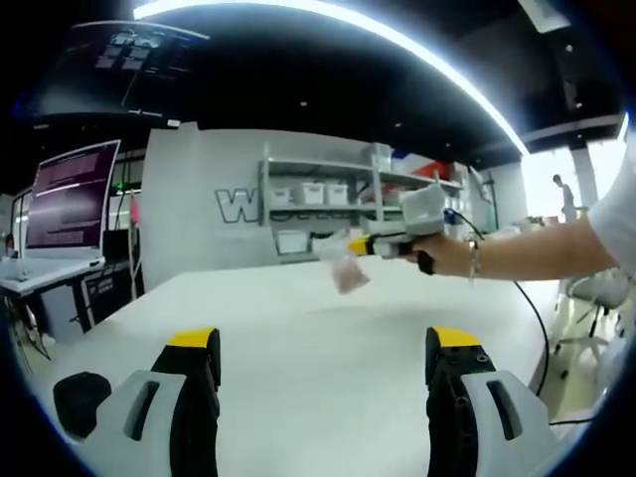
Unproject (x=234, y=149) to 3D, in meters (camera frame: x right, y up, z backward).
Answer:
(-1.250, 1.264, -2.634)

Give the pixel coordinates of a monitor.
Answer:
(75, 194)

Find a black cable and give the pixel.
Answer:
[541,322]

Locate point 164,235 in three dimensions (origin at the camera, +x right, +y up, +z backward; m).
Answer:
(-2.007, 0.039, -2.143)

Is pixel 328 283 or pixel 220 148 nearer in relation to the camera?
pixel 328 283

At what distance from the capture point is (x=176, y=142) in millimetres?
2172

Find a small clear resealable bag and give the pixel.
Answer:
[348, 274]

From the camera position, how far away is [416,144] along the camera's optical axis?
143.21 inches

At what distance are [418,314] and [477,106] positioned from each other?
3702 millimetres

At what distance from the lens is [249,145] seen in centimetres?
273.8

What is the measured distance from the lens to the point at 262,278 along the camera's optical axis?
32.30 inches

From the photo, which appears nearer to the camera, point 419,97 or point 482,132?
point 419,97

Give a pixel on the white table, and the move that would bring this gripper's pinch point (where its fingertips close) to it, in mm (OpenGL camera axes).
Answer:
(308, 397), offset (-10, -101, -33)

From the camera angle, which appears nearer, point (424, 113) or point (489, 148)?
point (424, 113)

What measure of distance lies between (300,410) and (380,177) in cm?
339.4

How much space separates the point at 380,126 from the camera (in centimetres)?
306.5

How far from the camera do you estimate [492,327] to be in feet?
0.71

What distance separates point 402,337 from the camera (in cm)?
26.4

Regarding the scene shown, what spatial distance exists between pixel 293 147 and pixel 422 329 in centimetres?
320.5

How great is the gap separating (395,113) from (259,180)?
2.30 m

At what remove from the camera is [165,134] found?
206.3 centimetres
